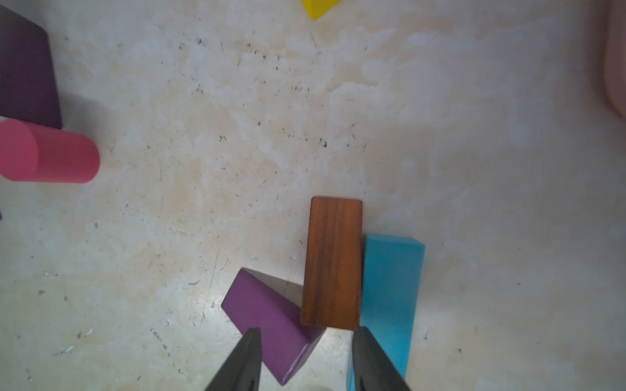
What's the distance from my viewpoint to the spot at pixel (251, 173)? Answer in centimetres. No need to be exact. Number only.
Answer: 13
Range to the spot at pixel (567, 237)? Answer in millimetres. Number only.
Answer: 118
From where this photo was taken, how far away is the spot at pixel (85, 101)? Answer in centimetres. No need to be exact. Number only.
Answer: 14
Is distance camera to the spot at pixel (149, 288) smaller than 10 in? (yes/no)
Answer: yes
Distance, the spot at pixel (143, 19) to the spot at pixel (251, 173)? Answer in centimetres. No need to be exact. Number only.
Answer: 11
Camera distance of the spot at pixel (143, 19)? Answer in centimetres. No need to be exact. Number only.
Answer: 13
